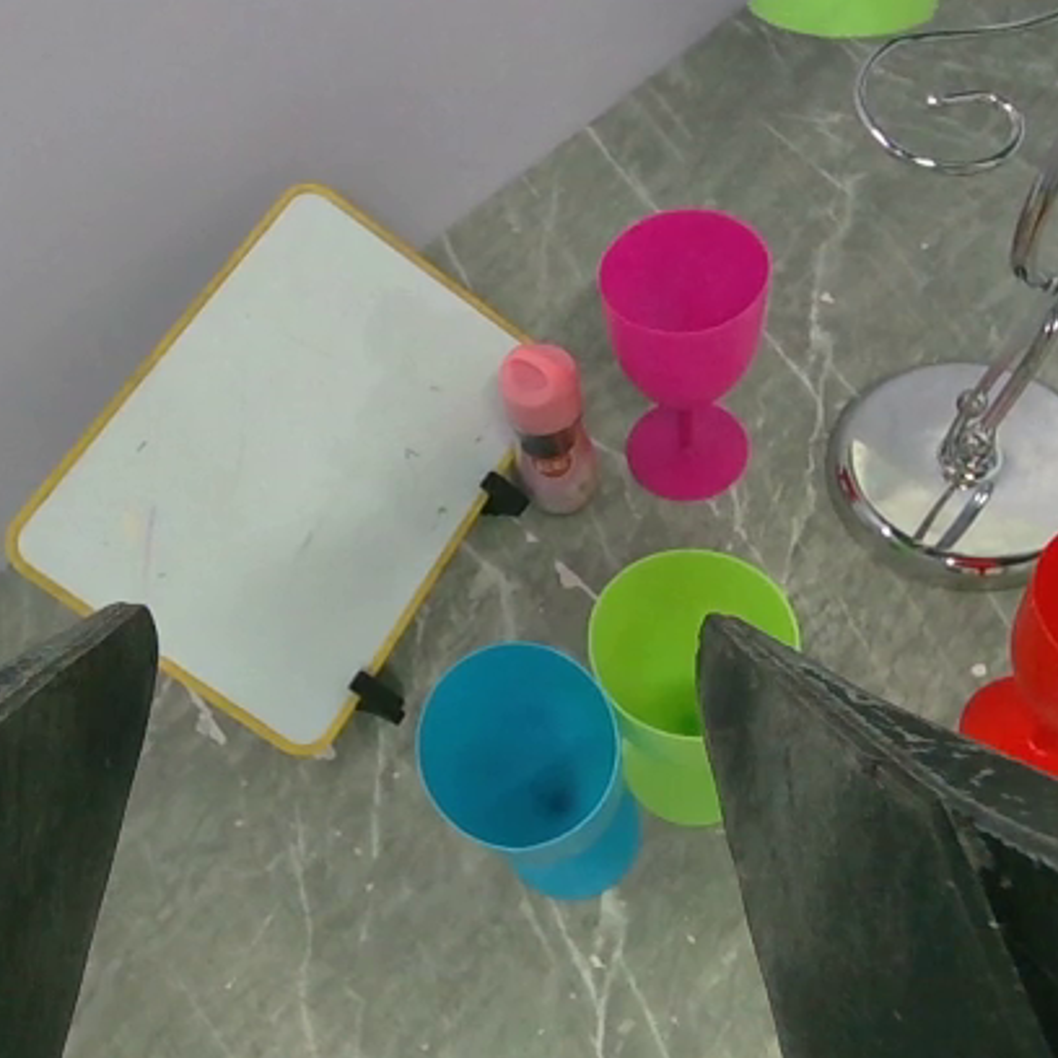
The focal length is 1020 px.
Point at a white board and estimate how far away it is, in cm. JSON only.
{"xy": [276, 488], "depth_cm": 59.1}
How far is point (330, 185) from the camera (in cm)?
68.8
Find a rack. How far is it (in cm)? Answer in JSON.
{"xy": [958, 462], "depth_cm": 56.5}
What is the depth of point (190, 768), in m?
0.609
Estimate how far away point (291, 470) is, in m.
0.597
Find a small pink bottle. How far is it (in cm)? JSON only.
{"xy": [535, 377], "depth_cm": 53.3}
